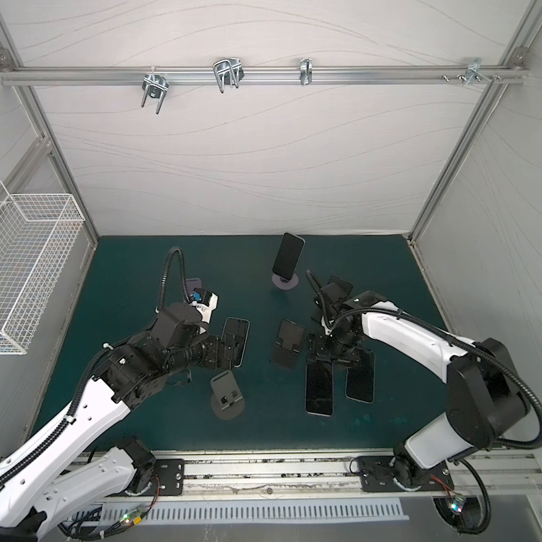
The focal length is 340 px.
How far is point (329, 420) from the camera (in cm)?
83.6
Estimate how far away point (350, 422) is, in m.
0.830
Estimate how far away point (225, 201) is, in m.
1.147
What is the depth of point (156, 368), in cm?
51.5
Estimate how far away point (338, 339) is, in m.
0.738
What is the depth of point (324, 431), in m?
0.827
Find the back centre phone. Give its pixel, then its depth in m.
(290, 251), 1.002 m
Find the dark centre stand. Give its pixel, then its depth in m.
(287, 347), 0.915 m
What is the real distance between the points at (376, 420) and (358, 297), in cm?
37.5
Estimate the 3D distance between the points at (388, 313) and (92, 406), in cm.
48.9
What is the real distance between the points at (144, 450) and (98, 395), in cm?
29.2
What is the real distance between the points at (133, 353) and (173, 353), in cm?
6.2
